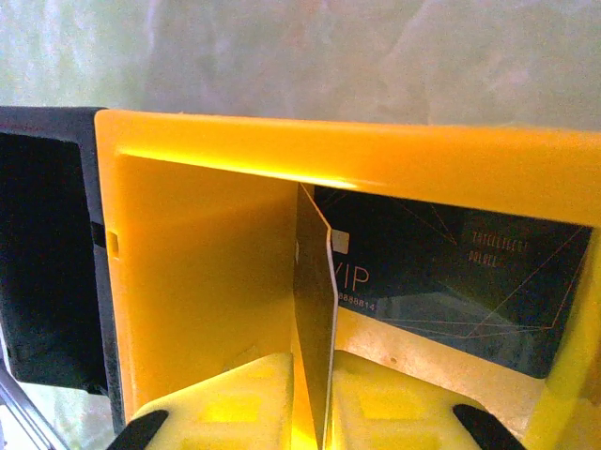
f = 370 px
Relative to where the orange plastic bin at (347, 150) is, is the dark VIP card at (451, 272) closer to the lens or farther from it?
Farther
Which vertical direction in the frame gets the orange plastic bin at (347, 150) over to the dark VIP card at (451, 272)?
Down
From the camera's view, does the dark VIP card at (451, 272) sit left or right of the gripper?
Right
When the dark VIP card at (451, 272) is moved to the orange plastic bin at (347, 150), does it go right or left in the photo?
Left
